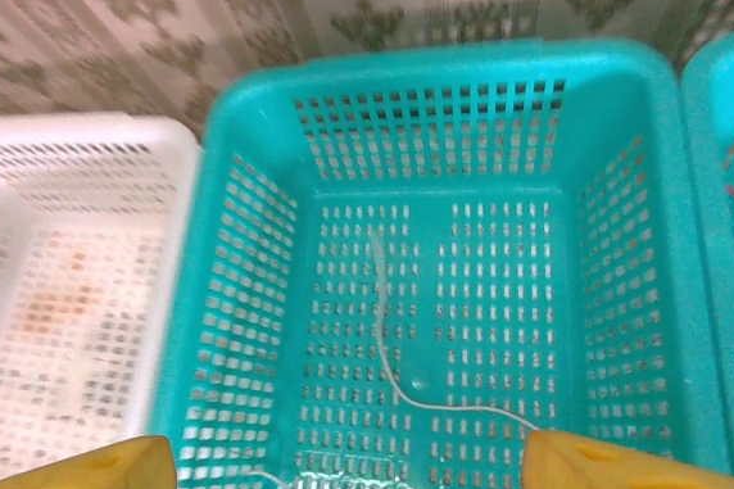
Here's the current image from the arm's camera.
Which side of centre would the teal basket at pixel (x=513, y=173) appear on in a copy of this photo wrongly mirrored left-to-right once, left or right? left
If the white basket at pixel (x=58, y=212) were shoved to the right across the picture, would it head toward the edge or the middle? the middle
